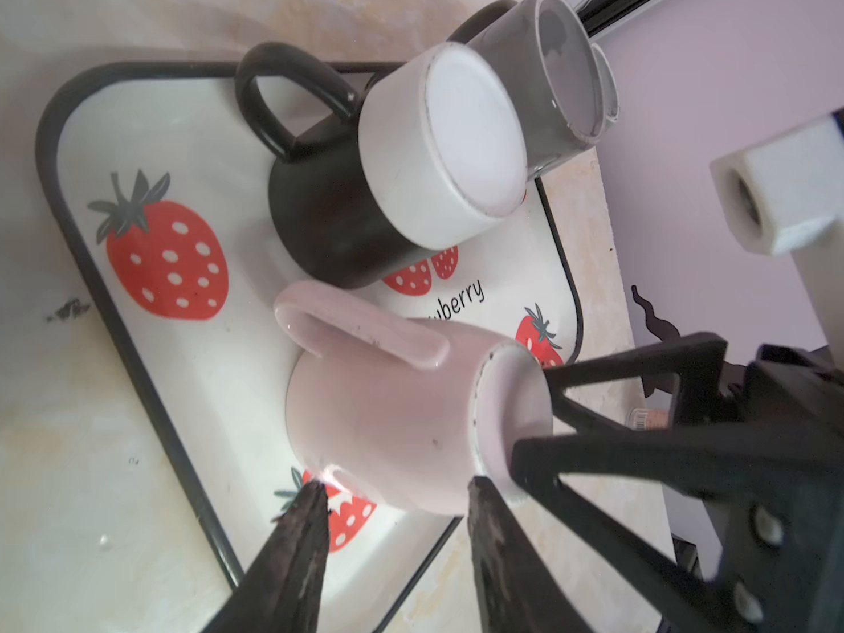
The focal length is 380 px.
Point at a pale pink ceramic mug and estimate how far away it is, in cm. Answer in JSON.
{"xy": [412, 398], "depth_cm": 13.5}
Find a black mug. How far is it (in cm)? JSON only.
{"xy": [401, 175], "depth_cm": 14.1}
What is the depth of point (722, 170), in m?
0.124
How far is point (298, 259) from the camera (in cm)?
20.1
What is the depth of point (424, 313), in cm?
26.1
